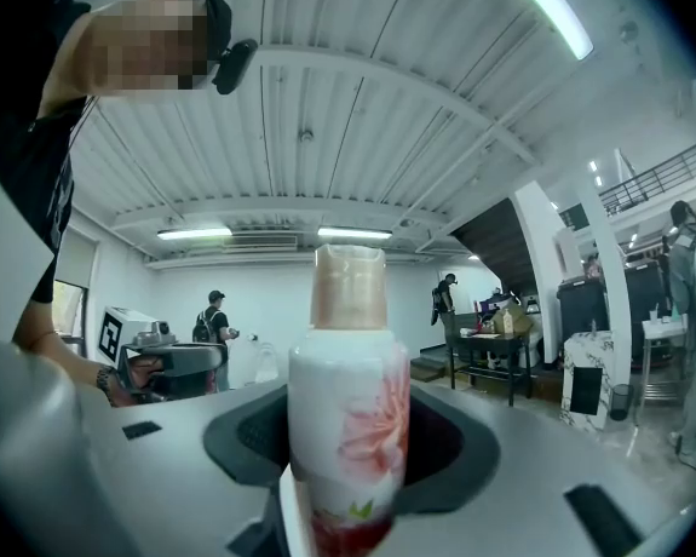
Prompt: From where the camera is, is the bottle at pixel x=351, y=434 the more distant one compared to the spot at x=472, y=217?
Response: nope

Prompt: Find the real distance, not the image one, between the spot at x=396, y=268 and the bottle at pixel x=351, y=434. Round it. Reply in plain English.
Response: That's roughly 429 cm.

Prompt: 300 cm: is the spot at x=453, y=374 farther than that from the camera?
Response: nope

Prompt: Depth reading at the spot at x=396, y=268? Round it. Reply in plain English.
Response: It's 417 cm away.

